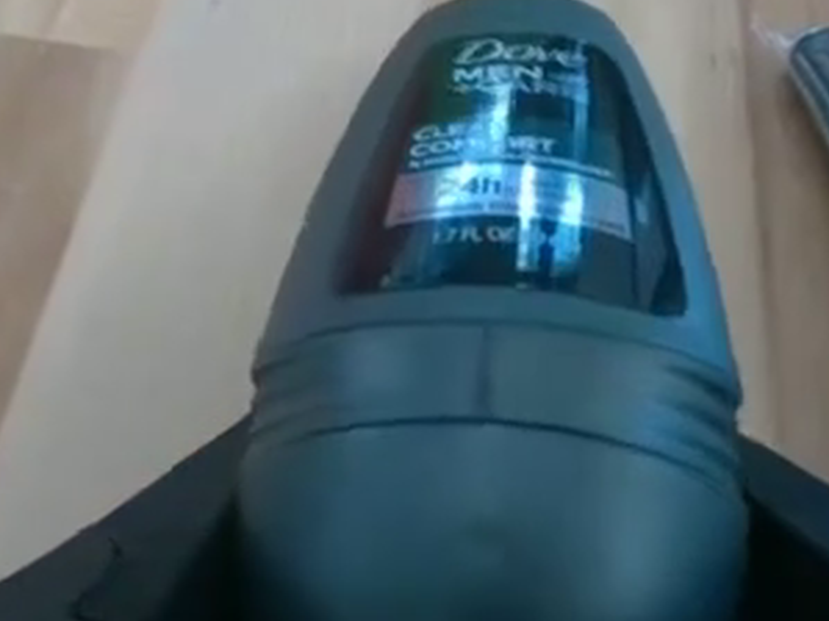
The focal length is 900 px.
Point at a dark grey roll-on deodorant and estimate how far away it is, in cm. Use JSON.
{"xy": [494, 334], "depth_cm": 7.2}
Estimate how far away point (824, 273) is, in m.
0.128
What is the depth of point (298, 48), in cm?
14.1
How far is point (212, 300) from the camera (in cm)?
11.9
